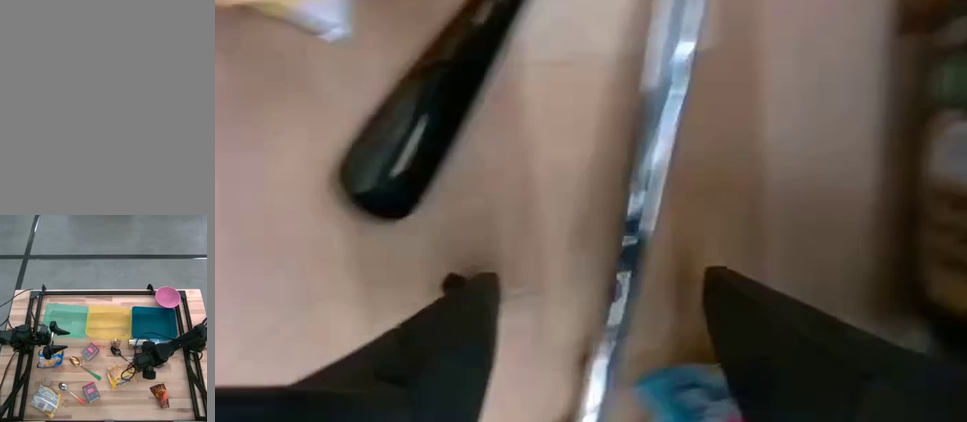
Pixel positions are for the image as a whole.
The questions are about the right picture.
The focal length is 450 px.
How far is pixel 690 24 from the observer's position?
0.330 feet

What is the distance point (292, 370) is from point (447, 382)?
0.059 metres

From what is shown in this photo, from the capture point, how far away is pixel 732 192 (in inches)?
4.39

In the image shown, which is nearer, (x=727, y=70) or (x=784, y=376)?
(x=784, y=376)

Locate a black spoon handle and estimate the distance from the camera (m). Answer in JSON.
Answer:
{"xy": [427, 109], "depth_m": 0.093}

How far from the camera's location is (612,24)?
0.098 meters

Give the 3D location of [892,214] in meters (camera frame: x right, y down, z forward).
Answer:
(0.078, 0.001, 0.120)

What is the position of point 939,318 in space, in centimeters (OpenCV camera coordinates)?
(7.4, 2.3, 9.8)

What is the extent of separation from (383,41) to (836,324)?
10.2 cm

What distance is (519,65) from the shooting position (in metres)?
0.096

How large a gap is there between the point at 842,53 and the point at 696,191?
0.152 ft

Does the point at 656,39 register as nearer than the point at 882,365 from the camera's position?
No

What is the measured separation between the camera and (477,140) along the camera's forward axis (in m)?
0.098

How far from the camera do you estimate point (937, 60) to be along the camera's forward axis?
3.75 inches

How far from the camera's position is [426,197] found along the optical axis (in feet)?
0.326

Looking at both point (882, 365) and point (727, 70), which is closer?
point (882, 365)

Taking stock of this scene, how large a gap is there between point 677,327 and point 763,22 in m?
0.076

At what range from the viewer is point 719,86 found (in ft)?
0.344
